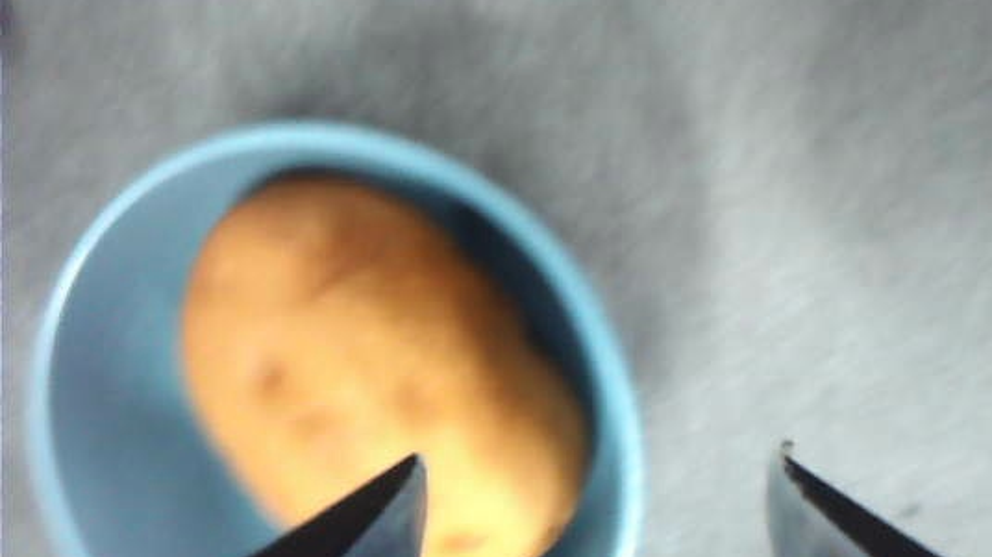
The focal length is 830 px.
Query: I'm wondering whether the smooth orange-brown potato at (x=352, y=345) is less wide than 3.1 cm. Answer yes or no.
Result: No
